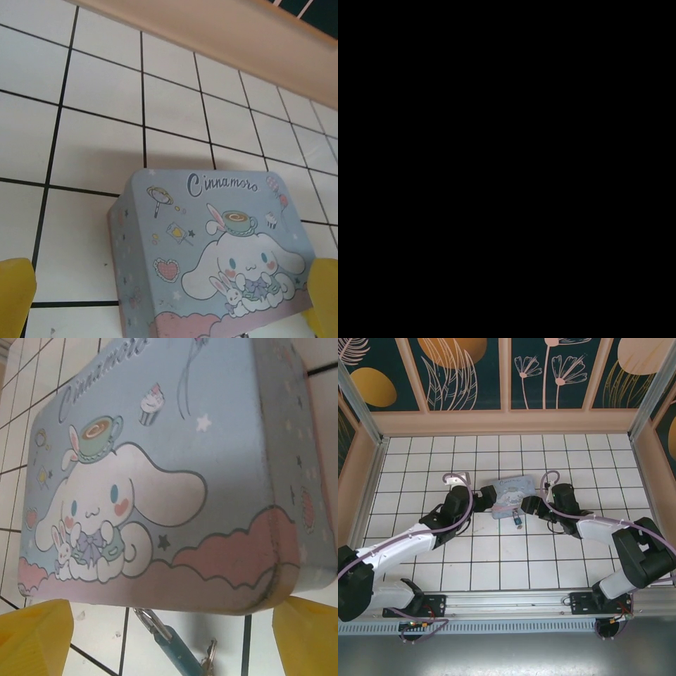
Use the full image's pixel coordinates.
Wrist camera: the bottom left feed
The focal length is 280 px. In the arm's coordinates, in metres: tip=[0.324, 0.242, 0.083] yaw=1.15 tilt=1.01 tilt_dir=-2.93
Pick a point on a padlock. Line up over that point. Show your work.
Padlock: pixel (171, 650)
Going straight down, the gripper lands at: (171, 612)
Gap right in the picture ~ -0.036 m
Gap up in the picture ~ -0.022 m
Picture right, in the arm's axes = (cos(yaw), sin(yaw)) = (cos(1.15), sin(1.15)) = (0.408, 0.913)
Picture up, in the arm's axes = (-sin(yaw), cos(yaw)) = (-0.913, 0.408)
Move = gap right * picture right + gap up * picture up = -0.036 * (0.408, 0.913) + (-0.022) * (-0.913, 0.408) = (0.005, -0.042) m
Target = tip + move = (0.324, 0.242) + (0.005, -0.042) = (0.329, 0.200) m
Length of the move = sqrt(0.005**2 + (-0.042)**2) = 0.042 m
Already lined up (within 0.02 m)? 0.042 >= 0.02, so no
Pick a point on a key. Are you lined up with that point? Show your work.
Key: pixel (209, 656)
Going straight down, the gripper lands at: (171, 612)
Gap right in the picture ~ -0.037 m, ignoring height (the point only appears right of the landing spot because of the viewpoint)
Gap up in the picture ~ -0.029 m
Picture right, in the arm's axes = (cos(yaw), sin(yaw)) = (cos(1.15), sin(1.15)) = (0.408, 0.913)
Picture up, in the arm's axes = (-sin(yaw), cos(yaw)) = (-0.913, 0.408)
Move = gap right * picture right + gap up * picture up = -0.037 * (0.408, 0.913) + (-0.029) * (-0.913, 0.408) = (0.011, -0.046) m
Target = tip + move = (0.324, 0.242) + (0.011, -0.046) = (0.335, 0.196) m
Length of the move = sqrt(0.011**2 + (-0.046)**2) = 0.047 m
Lined up (within 0.02 m)? 0.047 >= 0.02, so no
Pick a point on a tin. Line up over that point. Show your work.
Tin: pixel (172, 458)
Going straight down, the gripper lands at: (171, 612)
Gap right in the picture ~ 0.008 m
Gap up in the picture ~ 0.052 m
Picture right, in the arm's axes = (cos(yaw), sin(yaw)) = (cos(1.15), sin(1.15)) = (0.408, 0.913)
Picture up, in the arm's axes = (-sin(yaw), cos(yaw)) = (-0.913, 0.408)
Move = gap right * picture right + gap up * picture up = 0.008 * (0.408, 0.913) + 0.052 * (-0.913, 0.408) = (-0.044, 0.029) m
Target = tip + move = (0.324, 0.242) + (-0.044, 0.029) = (0.280, 0.271) m
Length of the move = sqrt((-0.044)**2 + 0.029**2) = 0.053 m
Already lined up (within 0.02 m)? 0.053 >= 0.02, so no
